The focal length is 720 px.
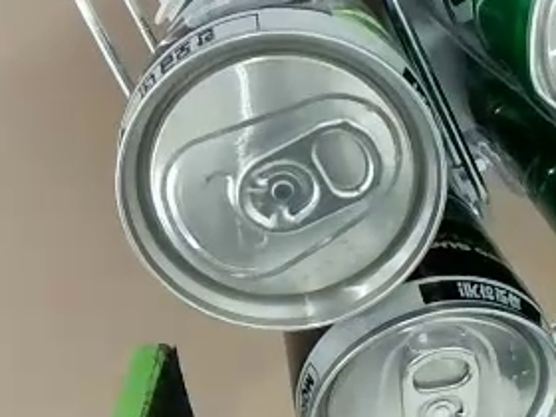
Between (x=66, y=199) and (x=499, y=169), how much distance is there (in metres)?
0.17

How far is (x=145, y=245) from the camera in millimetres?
121

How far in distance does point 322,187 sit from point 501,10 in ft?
0.16

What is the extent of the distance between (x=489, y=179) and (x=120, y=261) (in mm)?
153

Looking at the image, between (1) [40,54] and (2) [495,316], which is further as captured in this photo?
(1) [40,54]

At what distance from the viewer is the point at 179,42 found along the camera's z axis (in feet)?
0.38

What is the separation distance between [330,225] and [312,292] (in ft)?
0.04

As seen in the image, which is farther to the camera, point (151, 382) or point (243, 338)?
point (243, 338)

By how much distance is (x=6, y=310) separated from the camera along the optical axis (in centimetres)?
30.0

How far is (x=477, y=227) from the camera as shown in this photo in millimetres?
161

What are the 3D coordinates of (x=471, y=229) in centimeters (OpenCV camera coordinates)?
(4.3, 0.5, 15.8)

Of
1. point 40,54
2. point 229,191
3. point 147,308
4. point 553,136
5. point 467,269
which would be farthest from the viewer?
point 147,308

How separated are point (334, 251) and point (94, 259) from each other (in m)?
0.19

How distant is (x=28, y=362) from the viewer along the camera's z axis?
0.31 meters

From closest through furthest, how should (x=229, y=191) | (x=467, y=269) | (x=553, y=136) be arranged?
1. (x=229, y=191)
2. (x=467, y=269)
3. (x=553, y=136)

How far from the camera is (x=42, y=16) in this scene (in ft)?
0.80

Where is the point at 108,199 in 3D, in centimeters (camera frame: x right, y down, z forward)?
(-6.7, -0.3, 27.7)

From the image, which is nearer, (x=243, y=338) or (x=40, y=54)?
(x=40, y=54)

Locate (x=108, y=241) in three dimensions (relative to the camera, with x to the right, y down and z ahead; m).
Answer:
(-0.069, 0.014, 0.286)

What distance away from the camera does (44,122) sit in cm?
26.3

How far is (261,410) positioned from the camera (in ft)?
1.07

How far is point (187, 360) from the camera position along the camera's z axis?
1.027 ft

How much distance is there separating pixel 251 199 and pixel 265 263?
0.01 meters
